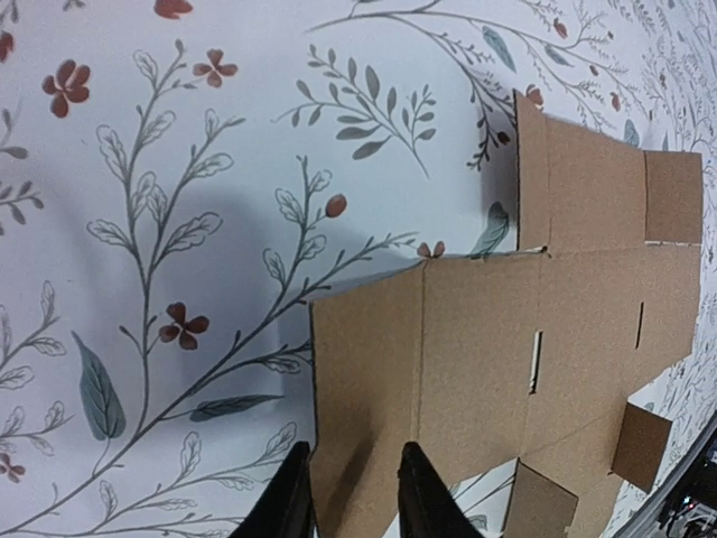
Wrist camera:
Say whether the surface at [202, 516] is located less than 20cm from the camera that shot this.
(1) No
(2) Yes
2
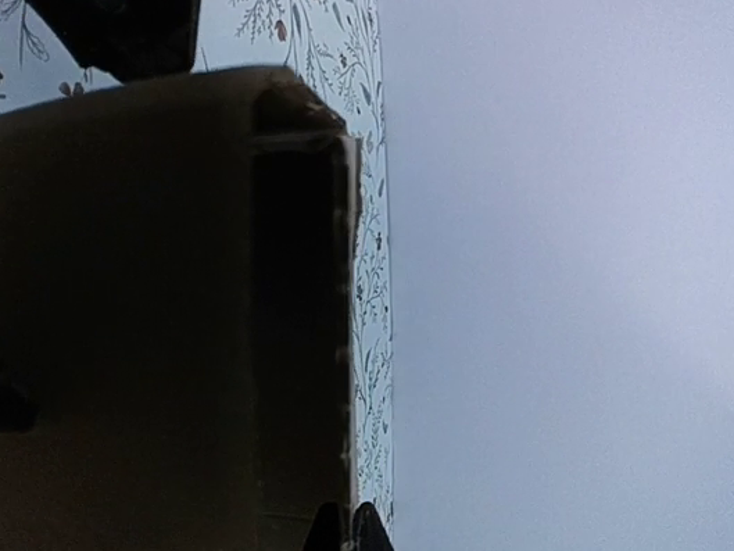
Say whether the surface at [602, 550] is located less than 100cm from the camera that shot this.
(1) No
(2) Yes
2
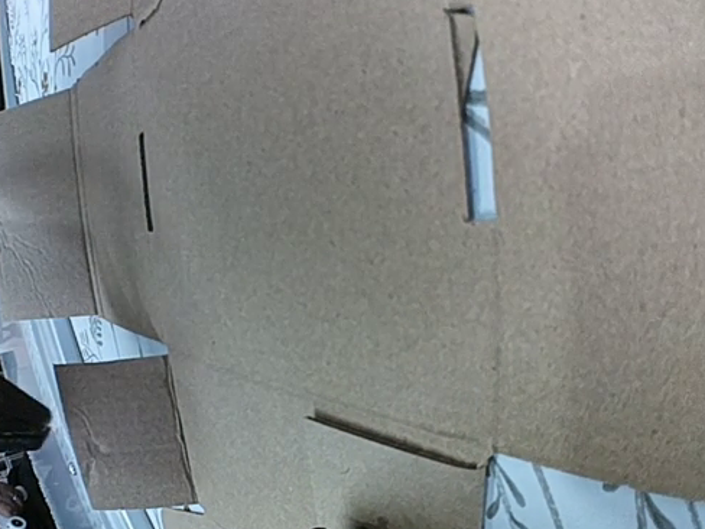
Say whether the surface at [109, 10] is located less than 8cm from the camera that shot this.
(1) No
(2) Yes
1
